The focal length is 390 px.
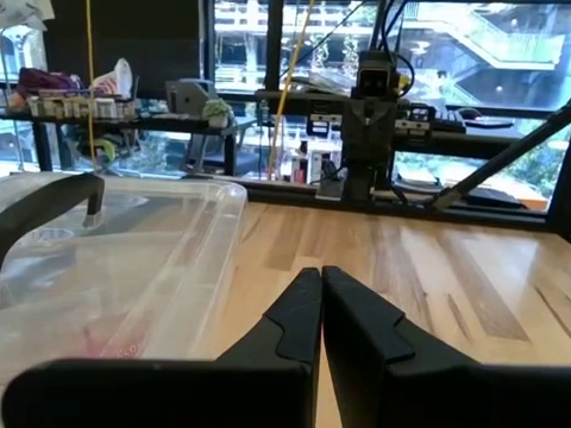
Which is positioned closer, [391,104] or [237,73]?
[391,104]

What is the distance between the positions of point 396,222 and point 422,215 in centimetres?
7.8

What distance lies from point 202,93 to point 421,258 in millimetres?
2355

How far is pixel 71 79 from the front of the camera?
265.5cm

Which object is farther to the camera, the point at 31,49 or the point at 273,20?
the point at 31,49

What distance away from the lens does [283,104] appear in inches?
49.28

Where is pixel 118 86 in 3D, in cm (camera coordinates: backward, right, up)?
(-349.8, -154.5, 118.0)

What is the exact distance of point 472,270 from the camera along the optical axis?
565 mm

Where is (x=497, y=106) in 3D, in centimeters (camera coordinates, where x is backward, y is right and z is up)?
(-353.2, 192.4, 97.7)

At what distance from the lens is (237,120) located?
2.636 m

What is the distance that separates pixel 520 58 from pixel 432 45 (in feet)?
2.492

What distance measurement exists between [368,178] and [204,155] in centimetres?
288.2

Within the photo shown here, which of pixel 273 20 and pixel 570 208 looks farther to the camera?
pixel 273 20

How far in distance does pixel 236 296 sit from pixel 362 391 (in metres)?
0.395

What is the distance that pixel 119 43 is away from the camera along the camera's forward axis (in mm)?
3709

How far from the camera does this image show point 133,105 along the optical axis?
2554 mm

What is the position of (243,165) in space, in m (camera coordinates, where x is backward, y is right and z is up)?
(-3.231, -0.358, 0.404)

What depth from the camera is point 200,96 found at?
2.633m

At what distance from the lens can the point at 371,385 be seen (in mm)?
62

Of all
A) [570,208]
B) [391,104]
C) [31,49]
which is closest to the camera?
[391,104]

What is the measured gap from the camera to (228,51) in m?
3.671

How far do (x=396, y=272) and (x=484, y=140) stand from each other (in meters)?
0.781

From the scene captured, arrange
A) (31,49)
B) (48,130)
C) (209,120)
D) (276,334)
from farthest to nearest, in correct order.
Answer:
(31,49), (48,130), (209,120), (276,334)
